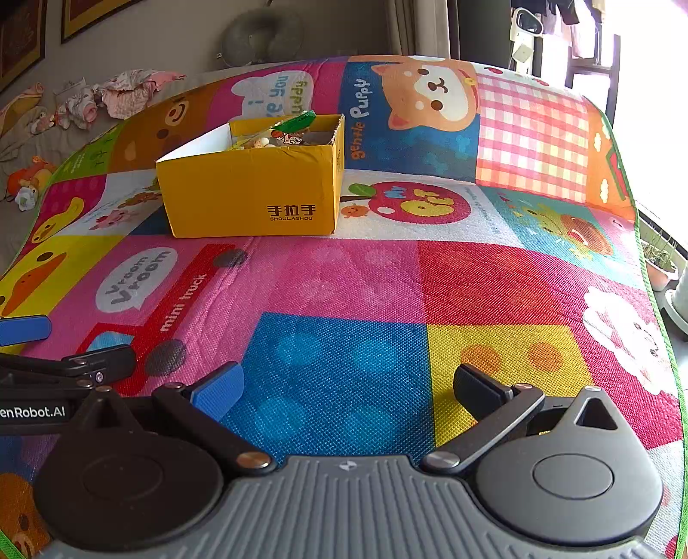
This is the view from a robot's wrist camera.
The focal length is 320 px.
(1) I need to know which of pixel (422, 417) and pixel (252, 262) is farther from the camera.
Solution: pixel (252, 262)
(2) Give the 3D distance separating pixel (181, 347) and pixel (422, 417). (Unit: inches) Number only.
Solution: 5.4
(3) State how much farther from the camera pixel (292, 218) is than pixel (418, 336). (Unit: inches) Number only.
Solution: 3.3
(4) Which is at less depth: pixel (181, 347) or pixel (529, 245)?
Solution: pixel (181, 347)
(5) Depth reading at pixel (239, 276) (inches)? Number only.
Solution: 9.0
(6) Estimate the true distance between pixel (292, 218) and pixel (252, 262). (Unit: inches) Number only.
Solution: 2.0
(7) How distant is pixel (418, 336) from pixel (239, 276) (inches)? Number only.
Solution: 5.3
